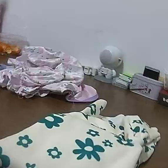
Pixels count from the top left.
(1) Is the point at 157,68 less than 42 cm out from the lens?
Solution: Nope
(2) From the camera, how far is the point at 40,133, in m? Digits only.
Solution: 0.212
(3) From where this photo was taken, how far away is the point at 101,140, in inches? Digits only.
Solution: 8.7
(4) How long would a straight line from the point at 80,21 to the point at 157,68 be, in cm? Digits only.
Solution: 35.9
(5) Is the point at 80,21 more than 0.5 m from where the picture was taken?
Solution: Yep
